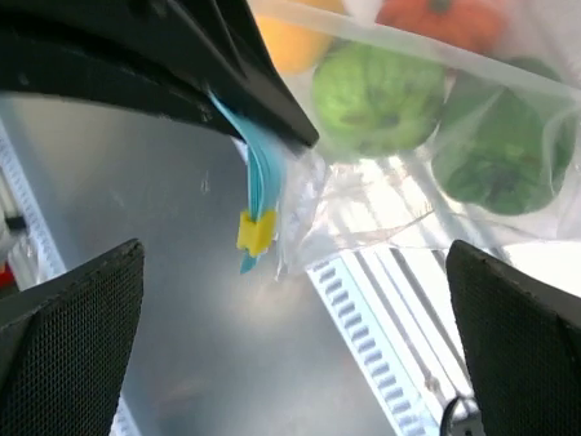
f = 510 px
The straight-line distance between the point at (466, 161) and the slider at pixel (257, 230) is 21.7 cm.
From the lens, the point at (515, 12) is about 33.1 cm away.
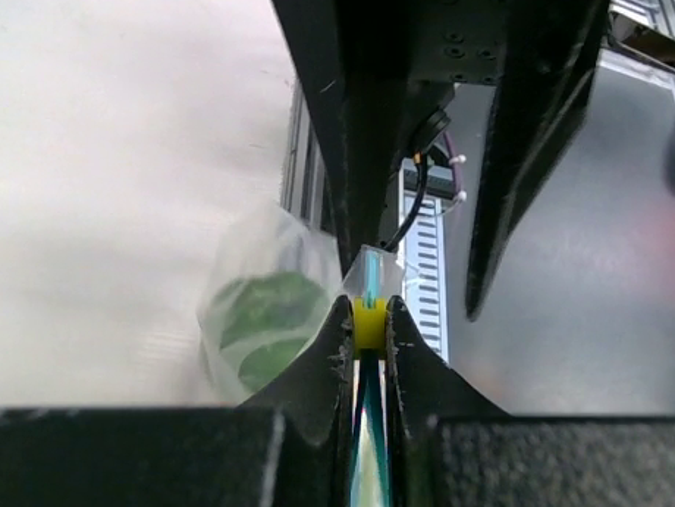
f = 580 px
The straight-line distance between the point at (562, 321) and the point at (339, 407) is 50.7 cm.
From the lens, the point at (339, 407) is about 8.2 cm away.
